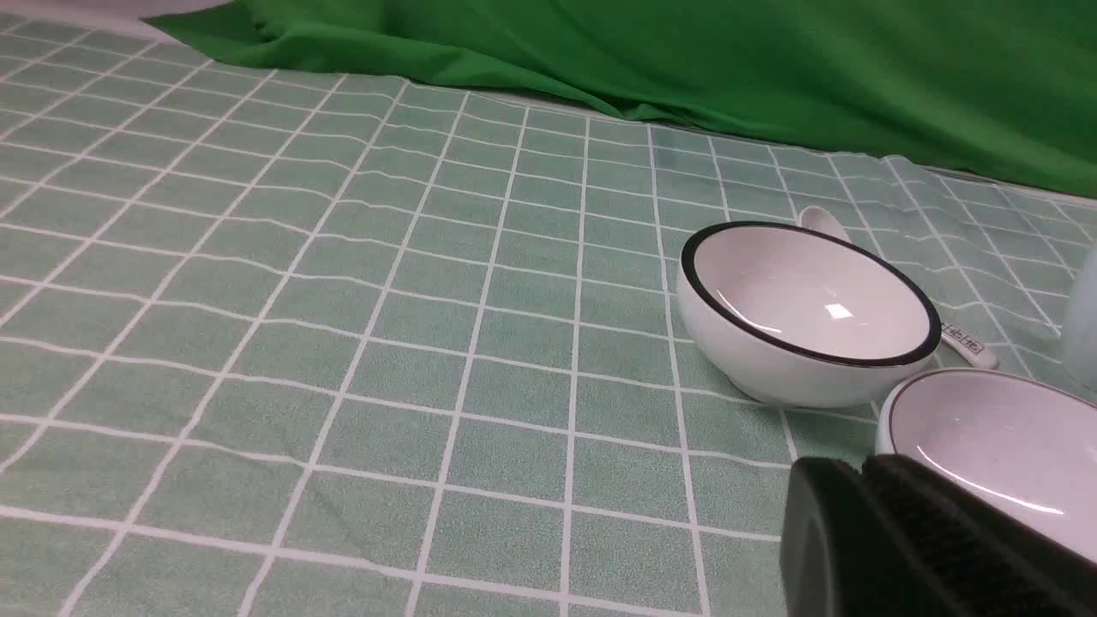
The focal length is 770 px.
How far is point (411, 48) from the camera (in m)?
0.591
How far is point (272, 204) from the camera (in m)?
0.424
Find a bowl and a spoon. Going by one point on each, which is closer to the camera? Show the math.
Bowl: at (812, 322), depth ~ 37.5 cm
Spoon: at (812, 215), depth ~ 46.6 cm
Depths: 37.5 < 46.6
Answer: bowl
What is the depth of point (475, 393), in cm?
32.7
